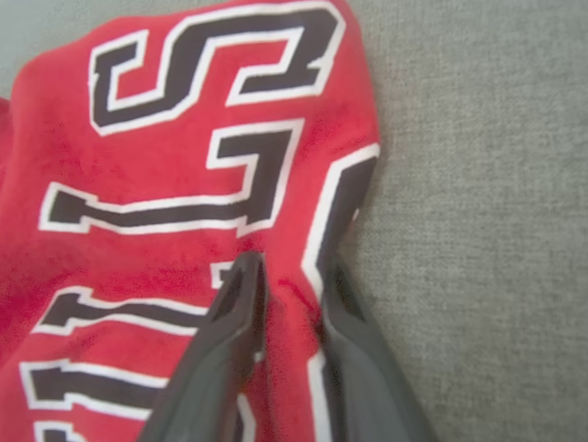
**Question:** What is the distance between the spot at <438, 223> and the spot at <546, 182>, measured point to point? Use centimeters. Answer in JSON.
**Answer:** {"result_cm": 2.3}

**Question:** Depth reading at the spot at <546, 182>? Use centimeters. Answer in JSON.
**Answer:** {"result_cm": 8.2}

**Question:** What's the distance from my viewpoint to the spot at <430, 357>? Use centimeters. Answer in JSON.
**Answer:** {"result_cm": 8.1}

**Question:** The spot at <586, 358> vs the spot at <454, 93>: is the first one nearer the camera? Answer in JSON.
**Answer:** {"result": true}

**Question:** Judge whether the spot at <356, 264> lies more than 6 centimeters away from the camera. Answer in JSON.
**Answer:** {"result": true}

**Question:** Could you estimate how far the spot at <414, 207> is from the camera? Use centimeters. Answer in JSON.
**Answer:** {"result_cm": 9.3}

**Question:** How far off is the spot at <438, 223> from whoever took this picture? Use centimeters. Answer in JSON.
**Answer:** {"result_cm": 8.9}

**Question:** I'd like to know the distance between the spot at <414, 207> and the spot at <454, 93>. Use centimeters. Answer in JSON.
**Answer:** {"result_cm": 3.1}

